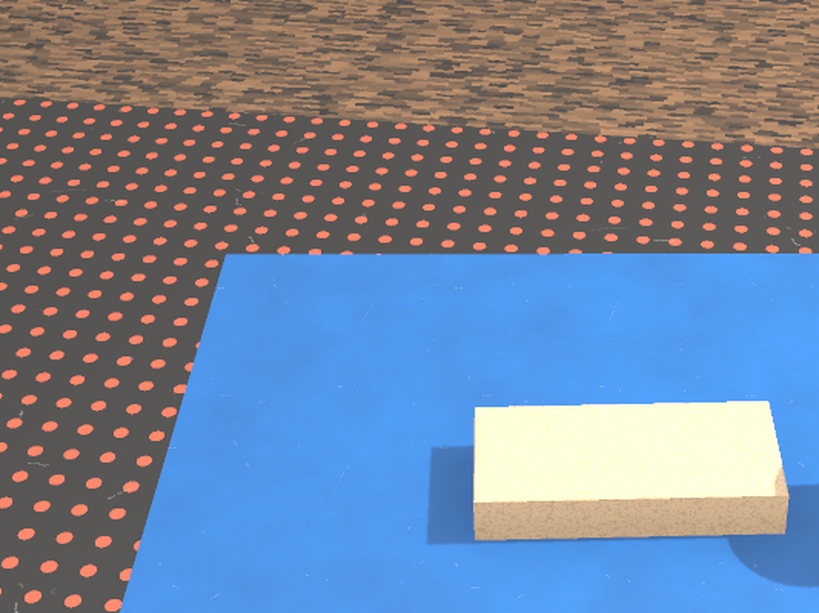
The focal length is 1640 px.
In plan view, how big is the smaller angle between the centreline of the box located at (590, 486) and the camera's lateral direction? 2°
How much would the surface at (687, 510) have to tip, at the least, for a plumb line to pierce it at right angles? 90°
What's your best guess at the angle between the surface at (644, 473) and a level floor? 0°
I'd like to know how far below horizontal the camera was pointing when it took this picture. 36°
